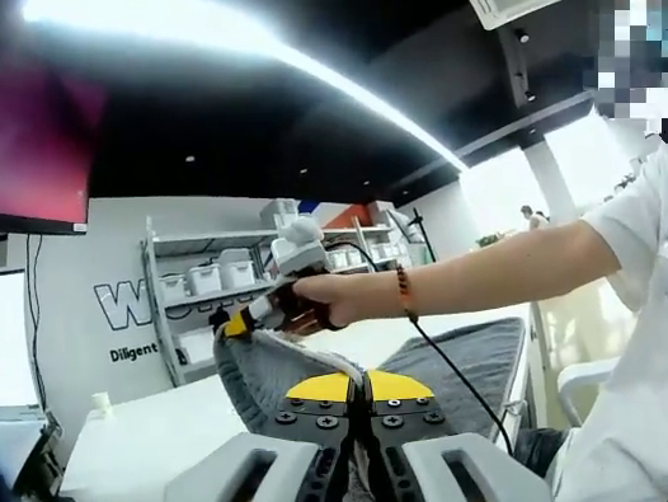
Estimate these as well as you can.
**So how far is the grey towel at column 465, row 362 from pixel column 323, row 155?**
approx. 337 centimeters

**How far off is pixel column 368, row 93 from pixel column 528, row 174?**
approx. 420 centimeters

**Check: the grey towel at column 465, row 362 nearer than 100 centimeters to camera? Reply YES or NO.**
YES

**quick check: pixel column 471, row 205 or pixel column 404, row 224 closer to cam?**
pixel column 404, row 224

**So how far away from us is pixel column 528, row 174 in this picture?**
approx. 428 centimeters

**How far do you reckon pixel column 555, row 128 is from pixel column 489, row 59?**
approx. 334 centimeters

**Let me know how far beyond pixel column 489, row 59 pixel column 555, row 128 sits along the viewing direction.**
approx. 165 centimeters

